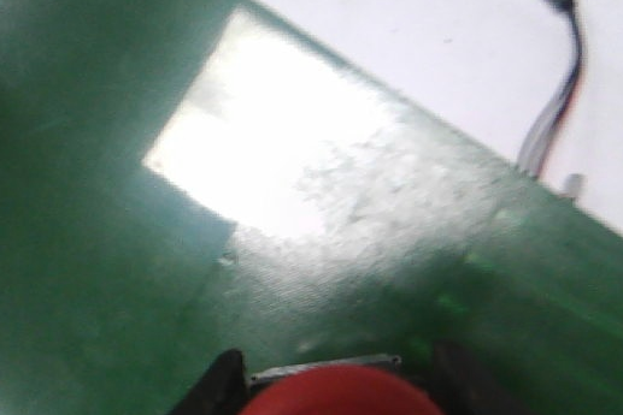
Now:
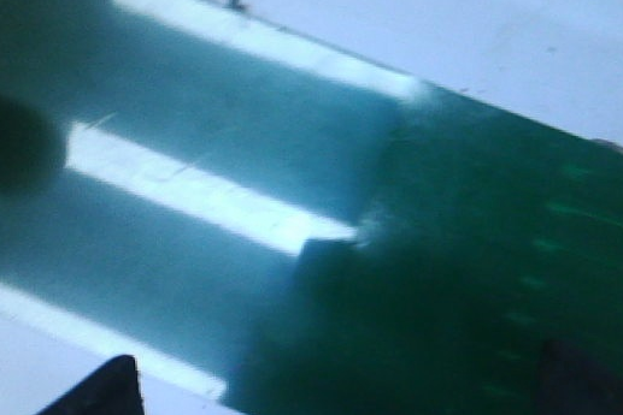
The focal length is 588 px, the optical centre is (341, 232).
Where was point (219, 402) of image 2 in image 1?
out of view
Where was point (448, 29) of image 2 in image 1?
out of view
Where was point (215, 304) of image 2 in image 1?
out of view
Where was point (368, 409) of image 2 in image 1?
out of view
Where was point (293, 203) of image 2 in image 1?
out of view
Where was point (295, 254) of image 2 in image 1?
out of view
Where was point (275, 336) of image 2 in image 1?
out of view
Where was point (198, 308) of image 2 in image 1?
out of view
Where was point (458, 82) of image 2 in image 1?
out of view
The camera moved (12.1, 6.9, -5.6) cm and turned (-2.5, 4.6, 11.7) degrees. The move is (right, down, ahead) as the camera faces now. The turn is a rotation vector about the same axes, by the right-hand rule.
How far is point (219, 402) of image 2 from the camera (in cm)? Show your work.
Match in image 1: out of view, so can't triangulate
Depth by eye ≈ 22.3 cm
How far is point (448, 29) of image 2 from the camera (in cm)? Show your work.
Match in image 1: out of view, so can't triangulate
Depth by eye ≈ 29.4 cm
